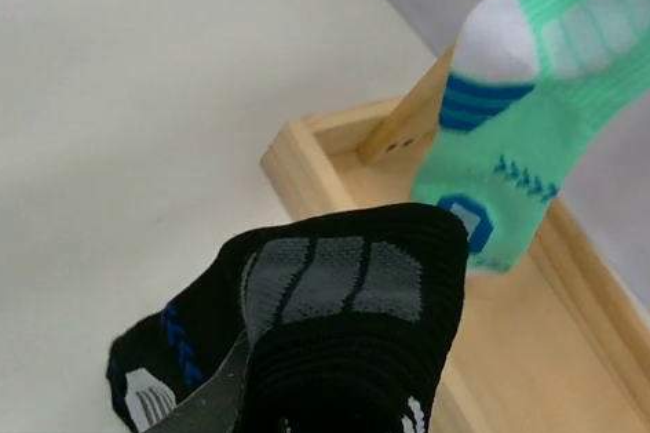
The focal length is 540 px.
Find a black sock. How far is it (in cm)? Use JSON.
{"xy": [353, 316], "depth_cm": 11.0}
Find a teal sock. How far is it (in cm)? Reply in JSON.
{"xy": [570, 43], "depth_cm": 26.8}
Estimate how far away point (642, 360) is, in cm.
45.4
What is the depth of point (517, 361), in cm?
43.7
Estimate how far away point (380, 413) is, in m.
0.09
